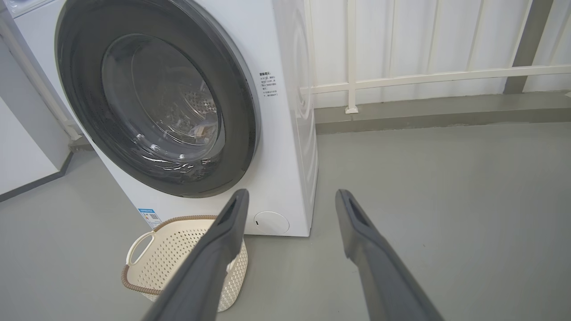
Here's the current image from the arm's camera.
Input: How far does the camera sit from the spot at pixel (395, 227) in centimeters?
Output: 62.8
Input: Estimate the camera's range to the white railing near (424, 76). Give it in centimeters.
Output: 106.4
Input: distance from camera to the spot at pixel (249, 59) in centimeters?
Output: 39.0
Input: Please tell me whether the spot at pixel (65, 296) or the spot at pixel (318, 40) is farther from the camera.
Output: spot at pixel (318, 40)
